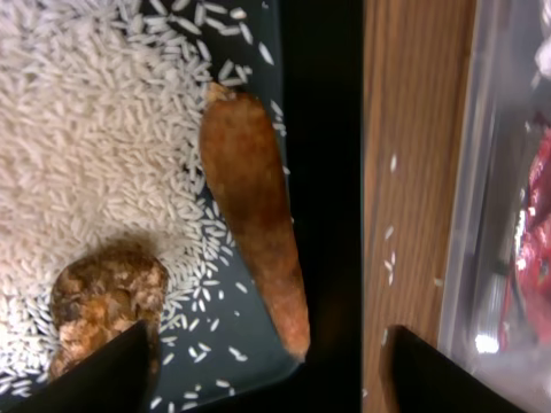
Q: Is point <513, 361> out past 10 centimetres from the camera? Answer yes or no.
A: yes
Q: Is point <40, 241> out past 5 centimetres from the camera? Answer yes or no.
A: yes
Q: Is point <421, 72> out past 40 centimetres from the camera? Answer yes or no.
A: no
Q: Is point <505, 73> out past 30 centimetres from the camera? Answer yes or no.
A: no
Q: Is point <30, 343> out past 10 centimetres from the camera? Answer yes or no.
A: yes
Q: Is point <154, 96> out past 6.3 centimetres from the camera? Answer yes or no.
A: yes
